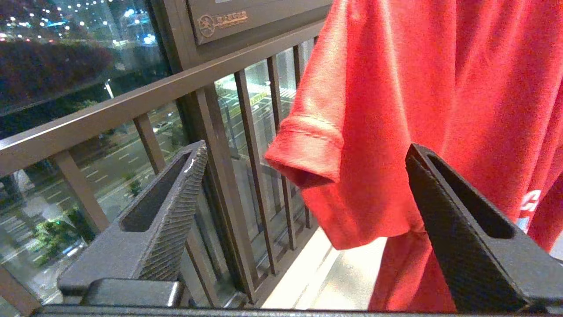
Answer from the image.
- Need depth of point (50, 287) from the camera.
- Approximately 0.471 m.
